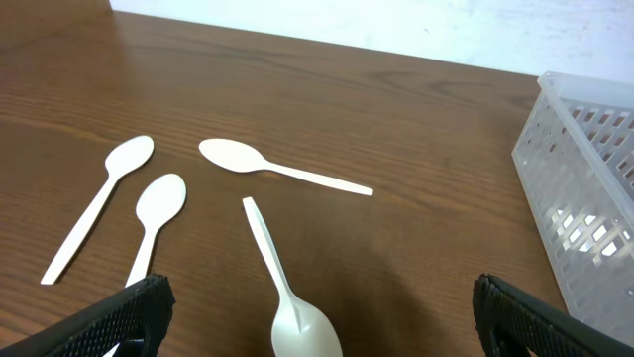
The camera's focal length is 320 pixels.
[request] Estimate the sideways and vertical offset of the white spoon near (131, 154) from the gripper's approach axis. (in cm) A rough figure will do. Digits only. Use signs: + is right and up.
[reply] -19, -4
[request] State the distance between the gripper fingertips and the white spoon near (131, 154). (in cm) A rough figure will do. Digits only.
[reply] 29
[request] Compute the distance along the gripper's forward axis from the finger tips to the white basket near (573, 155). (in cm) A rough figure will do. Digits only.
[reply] 15
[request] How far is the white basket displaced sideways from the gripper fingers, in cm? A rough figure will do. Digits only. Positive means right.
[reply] 19
